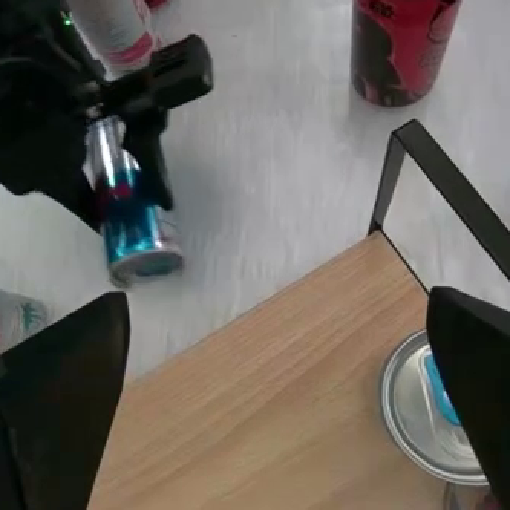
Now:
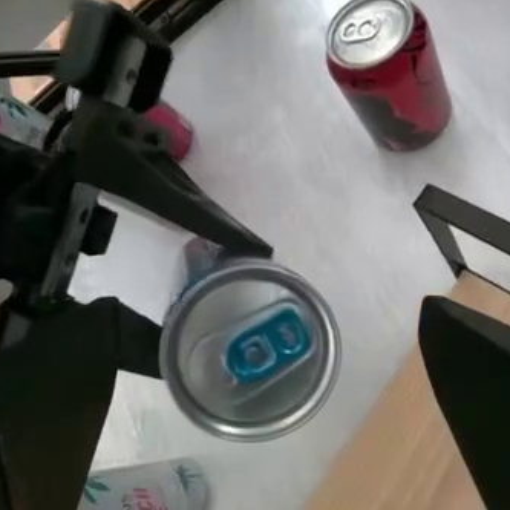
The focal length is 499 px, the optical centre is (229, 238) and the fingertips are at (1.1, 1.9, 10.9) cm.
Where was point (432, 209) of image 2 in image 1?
[408, 143]
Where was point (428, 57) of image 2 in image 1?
[450, 15]
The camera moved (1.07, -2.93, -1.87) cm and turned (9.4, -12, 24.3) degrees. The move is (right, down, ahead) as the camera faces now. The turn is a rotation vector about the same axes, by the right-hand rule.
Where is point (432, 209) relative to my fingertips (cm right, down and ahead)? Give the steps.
In image 1: (408, 143)
Lens distortion: small
Without the rotation = (408, 143) rotated by (-9.4, 12, -24.3) degrees = (483, 127)
Shift in y = 127 − 209 = -82 px
Pixels from centre = 127 − 238 = -111 px
Depth = (focal length × move down − pixels from centre × move ahead) ÷ shift = (499 × (-2.93) − (-111) × (-1.87)) ÷ (-82) = (-1462.07 − 207.57) ÷ (-82) = -1669.64 ÷ (-82) = 20.4 cm
Right of the camera = (x − centre x) × depth ÷ focal length = (432 − 229) × 20.4 ÷ 499 = 8.3 cm
Down from the camera = (y − centre y) × depth ÷ focal length = (209 − 238) × 20.4 ÷ 499 = -1.2 cm
From the fingertips = (right, down, depth) − fingertips = (8.3, -1.2, 20.4) − (1.1, 1.9, 10.9) = (7.2, -3.1, 9.5) cm
Would the fingertips close on that exact spot? no
